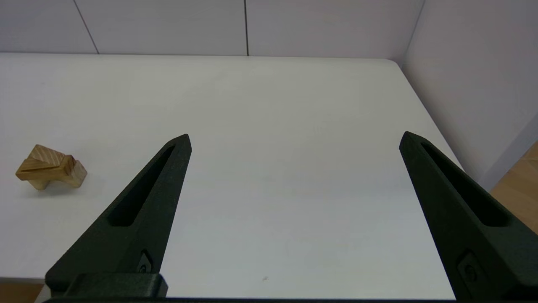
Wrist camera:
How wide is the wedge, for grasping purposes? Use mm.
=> 79 millimetres.
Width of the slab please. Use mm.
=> 80 millimetres.
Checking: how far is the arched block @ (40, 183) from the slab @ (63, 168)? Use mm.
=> 47 millimetres.
